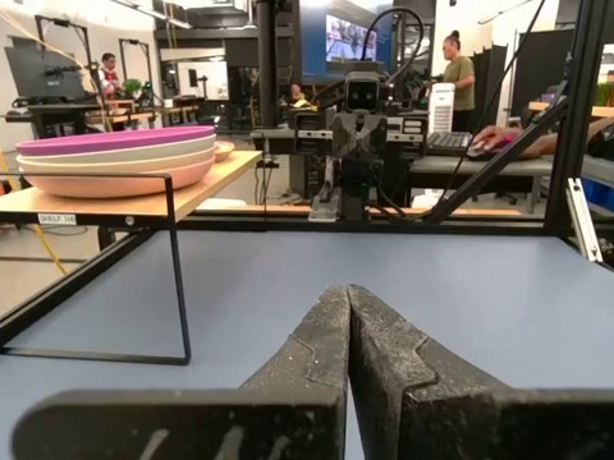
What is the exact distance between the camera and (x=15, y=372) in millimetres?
379

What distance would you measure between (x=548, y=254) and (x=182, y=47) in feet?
13.762

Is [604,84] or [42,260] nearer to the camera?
[604,84]

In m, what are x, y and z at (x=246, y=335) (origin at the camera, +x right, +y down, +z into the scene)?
(-0.063, 0.110, 0.433)

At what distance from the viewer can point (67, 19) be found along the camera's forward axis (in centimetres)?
379.2

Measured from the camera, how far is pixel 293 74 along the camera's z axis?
3.159 feet

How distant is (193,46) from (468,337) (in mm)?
4291

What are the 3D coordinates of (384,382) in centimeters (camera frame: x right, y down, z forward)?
(1.3, 2.6, 6.9)

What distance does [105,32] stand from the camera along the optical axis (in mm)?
3943

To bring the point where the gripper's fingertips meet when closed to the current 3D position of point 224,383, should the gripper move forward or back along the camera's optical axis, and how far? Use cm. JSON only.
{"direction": "forward", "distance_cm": 25.1}

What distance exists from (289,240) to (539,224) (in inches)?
17.41

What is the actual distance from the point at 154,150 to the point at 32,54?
4.081 metres

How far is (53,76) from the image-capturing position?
3.570 meters

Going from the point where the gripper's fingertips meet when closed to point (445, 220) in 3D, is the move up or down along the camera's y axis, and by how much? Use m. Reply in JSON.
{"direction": "up", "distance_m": 0.037}

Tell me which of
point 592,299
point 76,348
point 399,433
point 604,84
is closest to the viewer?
point 399,433

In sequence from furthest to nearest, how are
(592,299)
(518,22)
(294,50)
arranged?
(518,22)
(294,50)
(592,299)

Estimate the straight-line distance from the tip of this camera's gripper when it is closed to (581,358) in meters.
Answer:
0.383

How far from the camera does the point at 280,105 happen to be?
1166mm

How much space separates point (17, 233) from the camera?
311.6 centimetres

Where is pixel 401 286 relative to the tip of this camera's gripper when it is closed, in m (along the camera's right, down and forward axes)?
(0.110, 0.054, 0.425)

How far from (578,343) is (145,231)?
637 mm

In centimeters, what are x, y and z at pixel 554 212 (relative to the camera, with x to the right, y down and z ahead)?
(42.9, -3.0, 70.7)

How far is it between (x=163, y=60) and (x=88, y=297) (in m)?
4.143

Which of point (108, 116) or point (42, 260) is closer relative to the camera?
point (42, 260)

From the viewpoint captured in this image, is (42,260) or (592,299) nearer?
(592,299)

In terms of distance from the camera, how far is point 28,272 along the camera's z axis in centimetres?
245.0

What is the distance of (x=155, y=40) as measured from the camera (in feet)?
13.552
